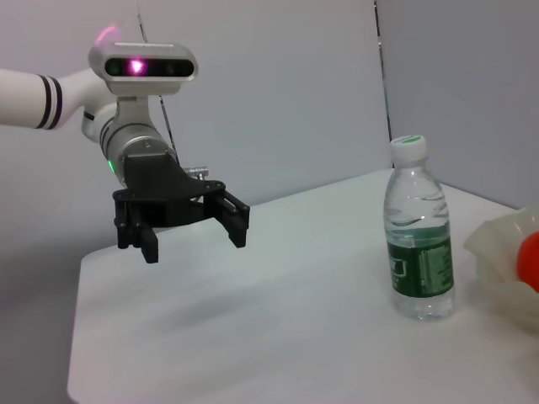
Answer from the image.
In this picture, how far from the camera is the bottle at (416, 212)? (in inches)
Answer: approx. 18.3 inches
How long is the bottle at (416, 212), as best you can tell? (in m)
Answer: approx. 0.177 metres
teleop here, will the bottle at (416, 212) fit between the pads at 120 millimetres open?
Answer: yes
